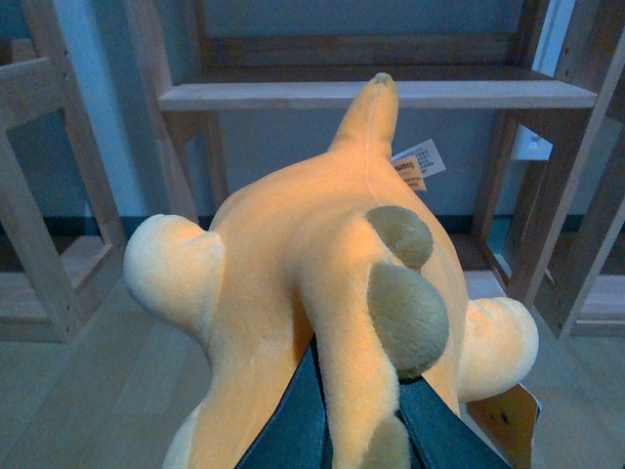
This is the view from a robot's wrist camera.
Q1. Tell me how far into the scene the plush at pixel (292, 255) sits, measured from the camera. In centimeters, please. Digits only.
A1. 10.9

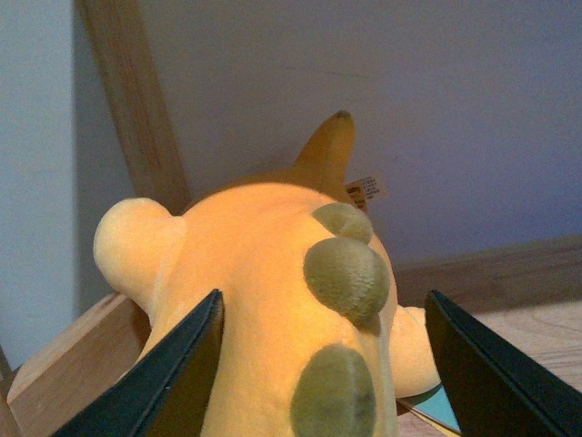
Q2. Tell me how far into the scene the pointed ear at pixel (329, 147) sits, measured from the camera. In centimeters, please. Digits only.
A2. 30.1

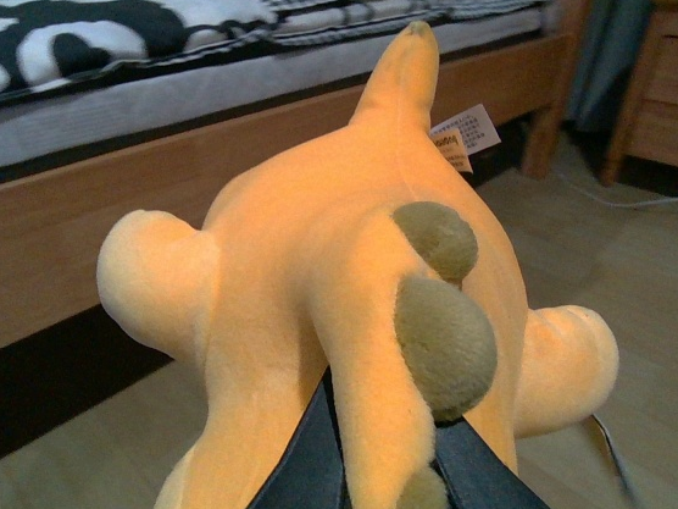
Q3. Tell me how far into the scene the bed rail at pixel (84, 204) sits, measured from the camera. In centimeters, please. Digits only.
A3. 50.5

